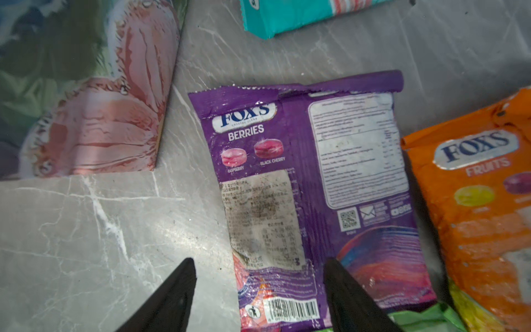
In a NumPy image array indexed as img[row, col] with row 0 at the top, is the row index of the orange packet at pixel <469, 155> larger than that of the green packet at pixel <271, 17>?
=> Yes.
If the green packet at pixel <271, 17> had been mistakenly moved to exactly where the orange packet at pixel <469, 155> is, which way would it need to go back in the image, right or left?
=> Left.
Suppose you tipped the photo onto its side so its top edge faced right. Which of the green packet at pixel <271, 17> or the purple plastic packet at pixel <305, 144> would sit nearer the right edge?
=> The green packet.
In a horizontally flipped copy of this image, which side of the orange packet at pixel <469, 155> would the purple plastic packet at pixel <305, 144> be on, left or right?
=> Right.
